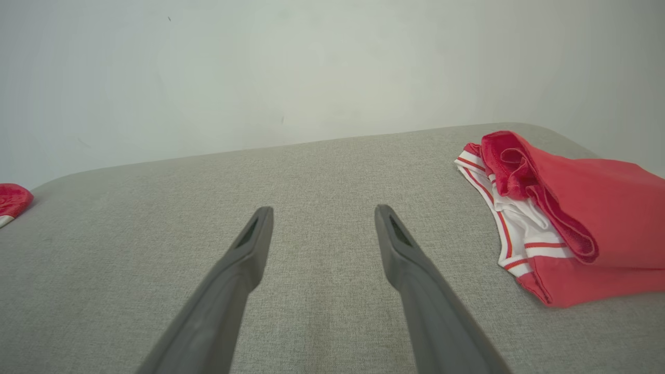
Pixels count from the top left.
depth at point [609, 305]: 0.16 metres.
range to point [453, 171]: 0.31 metres.
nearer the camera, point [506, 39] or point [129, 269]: Point [129, 269].
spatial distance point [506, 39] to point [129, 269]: 0.75 metres.
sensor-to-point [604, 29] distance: 0.49 metres.
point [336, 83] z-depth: 0.57 metres.
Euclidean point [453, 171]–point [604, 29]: 0.56 metres.
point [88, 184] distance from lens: 0.43 metres.
